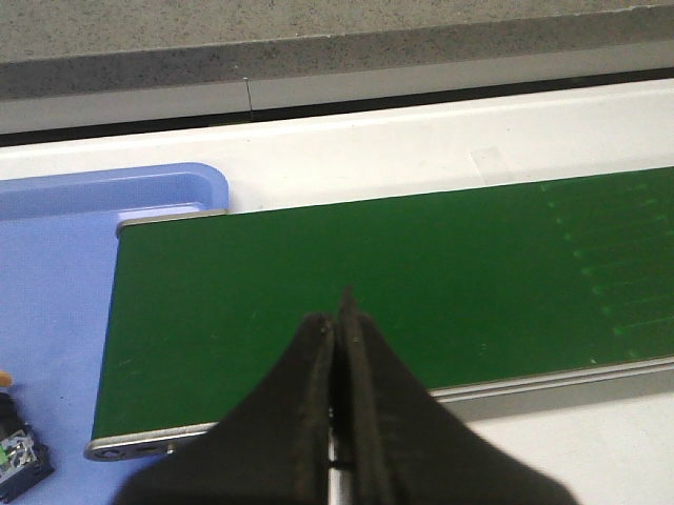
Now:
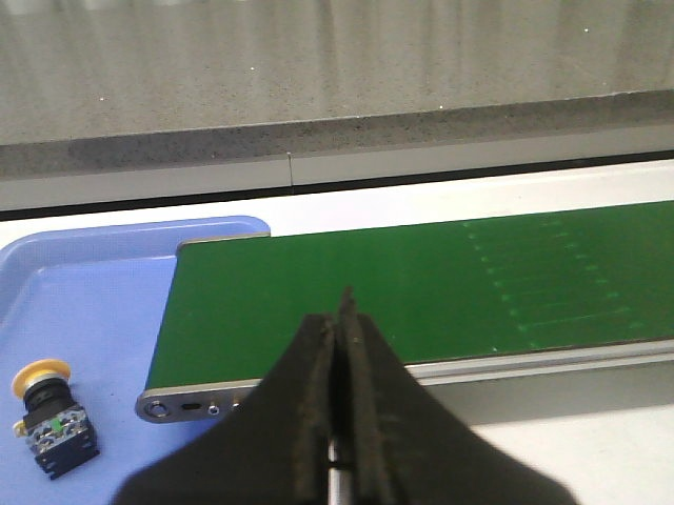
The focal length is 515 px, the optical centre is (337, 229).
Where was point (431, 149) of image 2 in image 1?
[414, 72]
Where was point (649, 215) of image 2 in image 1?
[657, 185]
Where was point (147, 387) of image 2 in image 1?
[95, 435]
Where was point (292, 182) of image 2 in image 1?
[251, 107]
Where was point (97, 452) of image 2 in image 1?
[52, 470]
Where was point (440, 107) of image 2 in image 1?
[428, 24]
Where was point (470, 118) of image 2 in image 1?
[462, 36]
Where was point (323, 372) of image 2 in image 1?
on the gripper
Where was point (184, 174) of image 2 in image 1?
[120, 101]
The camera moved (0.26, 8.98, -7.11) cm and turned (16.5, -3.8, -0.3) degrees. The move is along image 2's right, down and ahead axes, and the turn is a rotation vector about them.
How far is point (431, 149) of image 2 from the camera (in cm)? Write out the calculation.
Same point in image 1: (414, 72)
Lens distortion: small
Corrected for the turn = (414, 72) rotated by (-16.5, 3.8, 0.3) degrees = (446, 225)
Shift in y = 225 - 149 = 76 px
Pixels from centre = 225 - 229 = -4 px
Depth = (focal length * move down - pixels from centre * move ahead) / shift = (515 * 8.98 - (-4) * (-7.11)) / 76 = (4624.7 - 28.44) / 76 = 4596.26 / 76 = 60.5 cm
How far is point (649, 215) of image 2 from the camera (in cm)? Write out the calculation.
Same point in image 1: (657, 185)
Lens distortion: small
Corrected for the turn = (657, 185) rotated by (-16.5, 3.8, 0.3) degrees = (713, 338)
Shift in y = 338 - 215 = 123 px
Pixels from centre = 338 - 229 = 109 px
Depth = (focal length * move down - pixels from centre * move ahead) / shift = (515 * 8.98 - 109 * (-7.11)) / 123 = (4624.7 - (-774.99)) / 123 = 5399.69 / 123 = 43.9 cm
